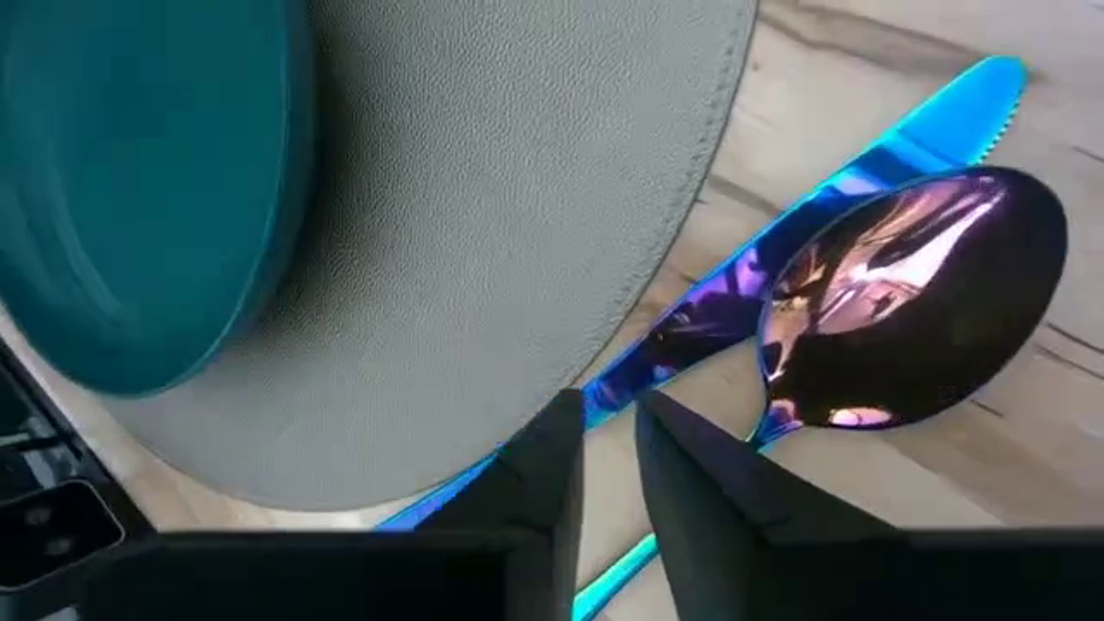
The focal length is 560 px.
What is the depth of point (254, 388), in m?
0.21
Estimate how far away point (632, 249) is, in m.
0.15
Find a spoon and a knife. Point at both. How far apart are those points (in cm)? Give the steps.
Spoon: at (909, 299), depth ≈ 10.4 cm
Knife: at (949, 131), depth ≈ 11.4 cm
Difference across the image ≈ 3.8 cm
Depth difference = 11.4 - 10.4 = 1.0 cm
Straight-line distance = √(difference across the image² + depth difference²) = √(3.8² + 1.0²) = 3.9 cm
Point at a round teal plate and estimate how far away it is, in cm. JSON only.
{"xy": [159, 87], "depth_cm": 20.9}
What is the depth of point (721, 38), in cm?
13.2
